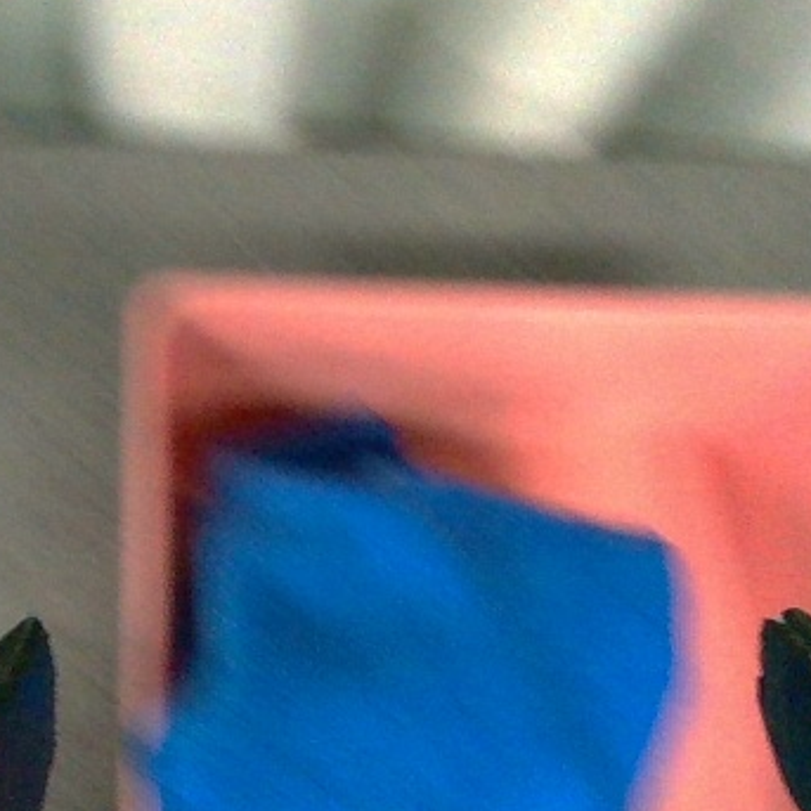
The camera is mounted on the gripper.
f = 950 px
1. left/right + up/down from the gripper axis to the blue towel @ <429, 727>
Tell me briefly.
You'd move 2.3 centimetres to the right and 12.1 centimetres down.
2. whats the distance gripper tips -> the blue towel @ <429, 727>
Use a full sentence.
The distance from the fingertips to the blue towel @ <429, 727> is 15.7 centimetres.
